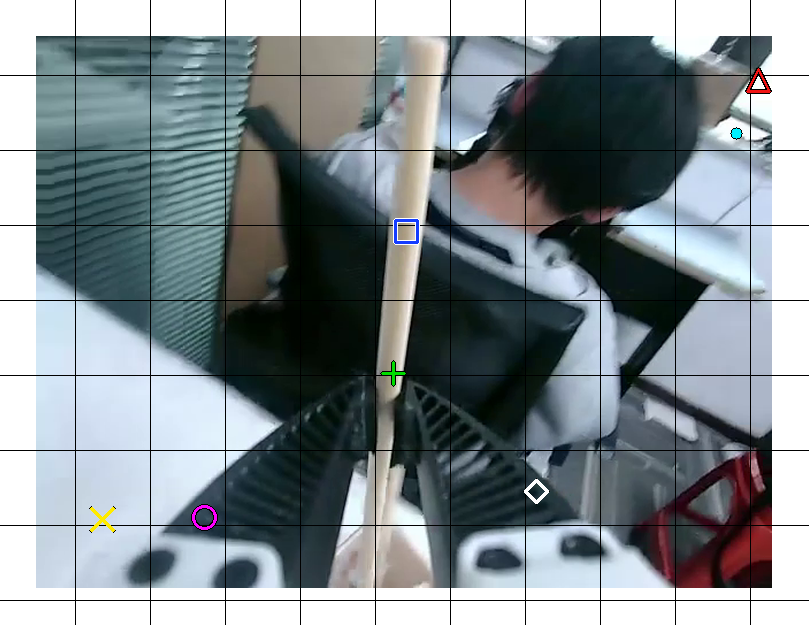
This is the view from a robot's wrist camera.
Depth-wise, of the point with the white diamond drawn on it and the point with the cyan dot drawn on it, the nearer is the point with the white diamond drawn on it.
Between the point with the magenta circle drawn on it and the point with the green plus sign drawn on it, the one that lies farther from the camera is the point with the green plus sign drawn on it.
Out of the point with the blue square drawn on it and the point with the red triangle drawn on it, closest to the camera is the point with the blue square drawn on it.
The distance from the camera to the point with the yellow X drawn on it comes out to 37 centimetres.
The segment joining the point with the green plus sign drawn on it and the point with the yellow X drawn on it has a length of 35 centimetres.
